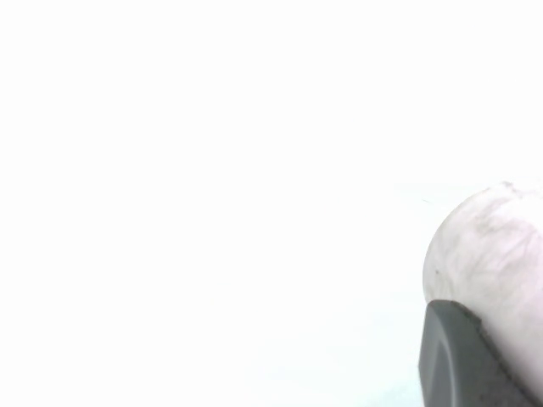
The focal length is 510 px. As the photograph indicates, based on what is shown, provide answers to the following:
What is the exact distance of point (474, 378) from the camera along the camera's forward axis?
0.271 feet

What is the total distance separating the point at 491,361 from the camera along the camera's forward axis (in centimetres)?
8.7

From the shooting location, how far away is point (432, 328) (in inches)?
4.31

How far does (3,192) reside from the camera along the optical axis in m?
0.426

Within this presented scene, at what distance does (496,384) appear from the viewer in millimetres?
81

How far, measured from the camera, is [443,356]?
0.324 feet

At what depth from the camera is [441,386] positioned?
0.101 meters

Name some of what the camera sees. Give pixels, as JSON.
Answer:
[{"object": "cup", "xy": [492, 246]}]

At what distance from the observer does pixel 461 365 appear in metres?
0.087
